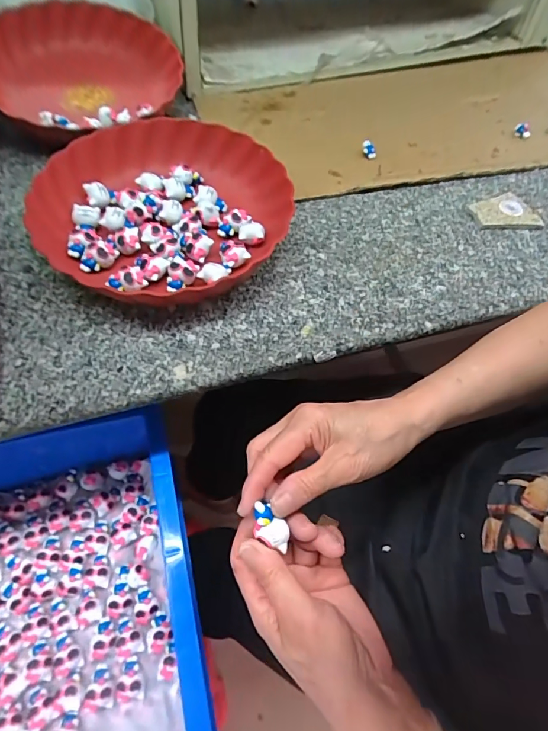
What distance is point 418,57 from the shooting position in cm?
66.0

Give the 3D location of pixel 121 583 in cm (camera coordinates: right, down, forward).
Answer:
(-16.2, 23.0, 43.6)

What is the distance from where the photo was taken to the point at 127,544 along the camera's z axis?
0.46m

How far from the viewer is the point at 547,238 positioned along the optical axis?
0.47 meters

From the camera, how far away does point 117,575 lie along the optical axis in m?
0.44

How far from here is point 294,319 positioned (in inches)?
15.26

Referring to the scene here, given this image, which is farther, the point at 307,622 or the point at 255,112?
the point at 255,112

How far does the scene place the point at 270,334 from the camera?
377 mm

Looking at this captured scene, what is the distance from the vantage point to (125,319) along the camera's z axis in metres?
0.38

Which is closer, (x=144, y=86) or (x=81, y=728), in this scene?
(x=81, y=728)

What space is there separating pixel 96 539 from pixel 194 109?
1.872ft

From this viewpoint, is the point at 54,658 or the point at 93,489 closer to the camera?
the point at 54,658

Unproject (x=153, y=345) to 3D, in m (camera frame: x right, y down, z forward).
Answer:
(-0.106, -0.018, 0.364)

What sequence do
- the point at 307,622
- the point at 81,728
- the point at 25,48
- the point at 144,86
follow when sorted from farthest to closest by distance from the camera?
the point at 144,86 → the point at 25,48 → the point at 81,728 → the point at 307,622

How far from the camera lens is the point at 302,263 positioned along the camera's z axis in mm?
427

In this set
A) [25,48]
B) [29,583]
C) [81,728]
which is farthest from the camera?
[25,48]

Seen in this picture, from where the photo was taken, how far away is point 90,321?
373 mm

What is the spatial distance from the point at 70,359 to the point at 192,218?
7.09 inches

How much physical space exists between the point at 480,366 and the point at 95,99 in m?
0.58

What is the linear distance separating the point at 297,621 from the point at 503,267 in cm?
39.8

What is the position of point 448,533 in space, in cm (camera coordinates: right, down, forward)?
(15.2, 14.6, 35.9)

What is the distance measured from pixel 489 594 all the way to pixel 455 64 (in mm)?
781

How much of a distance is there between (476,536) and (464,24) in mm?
758
